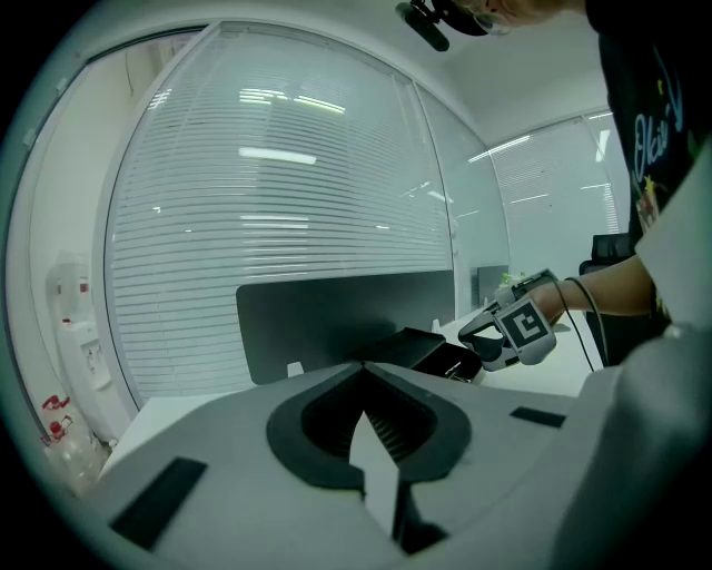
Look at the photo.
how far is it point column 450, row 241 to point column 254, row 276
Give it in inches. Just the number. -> 32.5
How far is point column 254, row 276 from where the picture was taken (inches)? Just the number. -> 14.0
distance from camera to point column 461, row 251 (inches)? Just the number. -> 31.8
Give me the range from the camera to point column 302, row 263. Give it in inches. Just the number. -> 16.3
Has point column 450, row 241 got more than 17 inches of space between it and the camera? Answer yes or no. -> Yes
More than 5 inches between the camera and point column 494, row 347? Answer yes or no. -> Yes
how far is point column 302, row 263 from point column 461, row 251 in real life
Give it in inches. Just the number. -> 31.6
